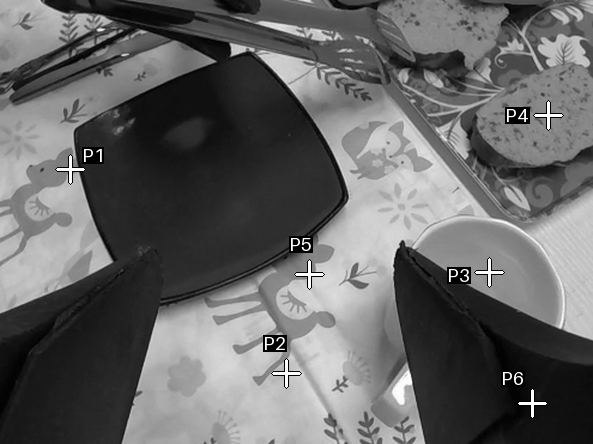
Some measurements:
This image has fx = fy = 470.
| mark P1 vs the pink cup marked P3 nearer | The pink cup marked P3. |
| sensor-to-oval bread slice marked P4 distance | 0.366 meters. |
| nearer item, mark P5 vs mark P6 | Mark P6. |
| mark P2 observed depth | 0.329 meters. |
